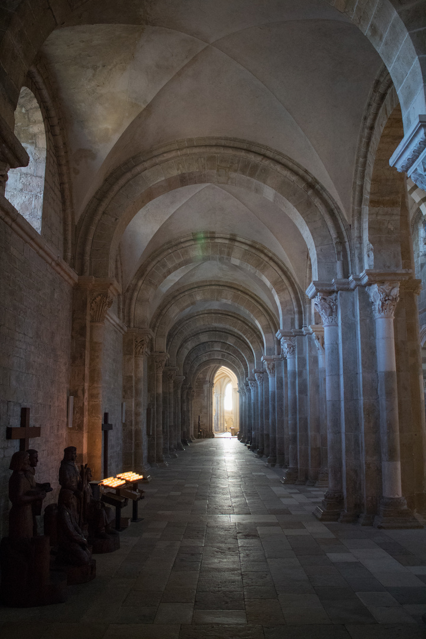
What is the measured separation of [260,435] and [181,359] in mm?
8240

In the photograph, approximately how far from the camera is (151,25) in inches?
307

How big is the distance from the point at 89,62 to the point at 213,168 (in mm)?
3661

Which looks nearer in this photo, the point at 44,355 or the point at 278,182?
the point at 44,355

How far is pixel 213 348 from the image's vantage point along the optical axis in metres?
36.8

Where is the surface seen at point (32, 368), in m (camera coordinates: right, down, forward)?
(-2.58, 0.70, 7.48)

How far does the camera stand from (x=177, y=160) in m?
11.1

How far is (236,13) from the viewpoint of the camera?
7.66 meters

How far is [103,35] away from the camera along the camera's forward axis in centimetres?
784

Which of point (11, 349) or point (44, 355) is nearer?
point (11, 349)

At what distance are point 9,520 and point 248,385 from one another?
28890mm

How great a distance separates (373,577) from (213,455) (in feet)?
60.8

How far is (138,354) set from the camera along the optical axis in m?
15.6

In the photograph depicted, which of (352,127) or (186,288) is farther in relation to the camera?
(186,288)

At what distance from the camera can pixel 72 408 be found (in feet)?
30.8

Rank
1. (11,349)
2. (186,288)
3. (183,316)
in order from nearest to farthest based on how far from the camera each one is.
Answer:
(11,349), (186,288), (183,316)

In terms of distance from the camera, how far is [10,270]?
6668mm

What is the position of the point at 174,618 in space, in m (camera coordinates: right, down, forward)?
(-0.34, 2.66, 4.63)

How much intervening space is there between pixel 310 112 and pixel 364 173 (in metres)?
1.47

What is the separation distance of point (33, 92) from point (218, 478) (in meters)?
11.1

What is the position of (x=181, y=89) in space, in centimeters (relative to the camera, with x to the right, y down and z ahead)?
(-56, -412, 936)

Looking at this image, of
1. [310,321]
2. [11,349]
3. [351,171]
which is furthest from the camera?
[310,321]

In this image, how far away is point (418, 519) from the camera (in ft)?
27.5
